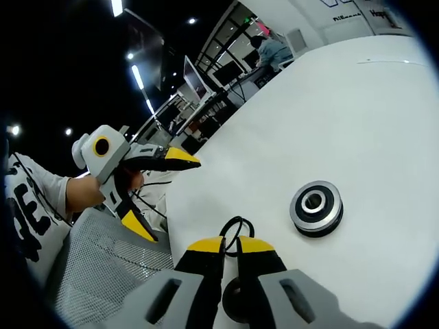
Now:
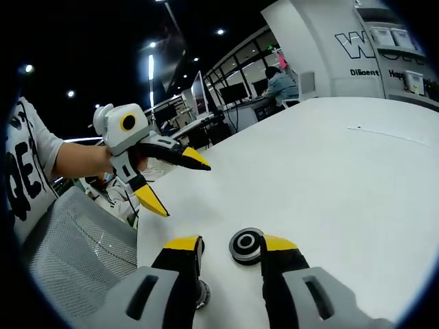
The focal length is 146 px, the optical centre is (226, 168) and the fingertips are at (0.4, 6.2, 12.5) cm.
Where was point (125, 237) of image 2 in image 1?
[157, 245]
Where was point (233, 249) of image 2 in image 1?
[299, 218]
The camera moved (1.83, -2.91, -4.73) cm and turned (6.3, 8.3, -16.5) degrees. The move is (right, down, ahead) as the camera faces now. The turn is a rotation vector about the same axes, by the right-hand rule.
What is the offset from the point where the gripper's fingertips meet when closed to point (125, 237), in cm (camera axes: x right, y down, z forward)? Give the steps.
Match in image 1: (157, 245)
Lens distortion: too large to triangulate
Estimated depth ~ 23.7 cm
Right of the camera ~ -22.1 cm
Down from the camera ~ 15.1 cm
Offset = (right, down, depth) - fingertips = (-22.1, 15.1, 23.7) - (0.4, 6.2, 12.5) = (-22.5, 8.9, 11.2) cm
Between the fingers? no
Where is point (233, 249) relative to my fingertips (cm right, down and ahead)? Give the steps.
Match in image 1: (299, 218)
Lens distortion: too large to triangulate
Estimated depth ~ 14.1 cm
Right of the camera ~ 0.8 cm
Down from the camera ~ 8.7 cm
Offset = (right, down, depth) - fingertips = (0.8, 8.7, 14.1) - (0.4, 6.2, 12.5) = (0.4, 2.5, 1.6) cm
Between the fingers? no
